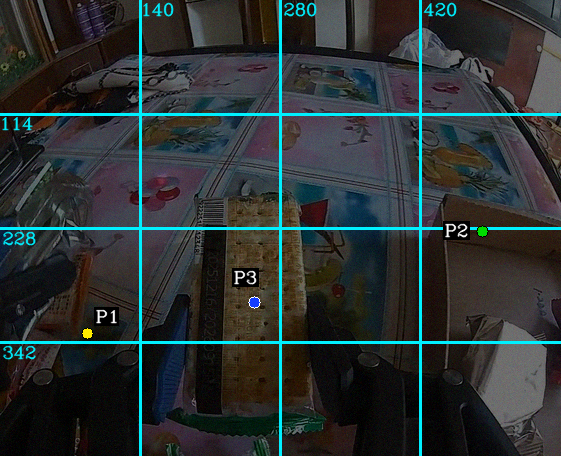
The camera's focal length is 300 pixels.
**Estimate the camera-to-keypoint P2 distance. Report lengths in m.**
0.176 metres.

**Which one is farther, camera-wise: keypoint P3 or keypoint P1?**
Keypoint P1.

